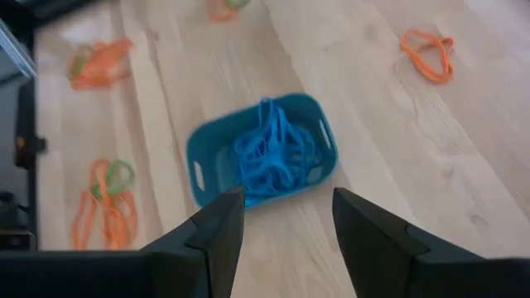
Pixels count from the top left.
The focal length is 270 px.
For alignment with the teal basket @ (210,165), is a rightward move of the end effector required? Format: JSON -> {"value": false}
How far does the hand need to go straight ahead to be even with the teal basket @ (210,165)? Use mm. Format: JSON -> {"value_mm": 211}
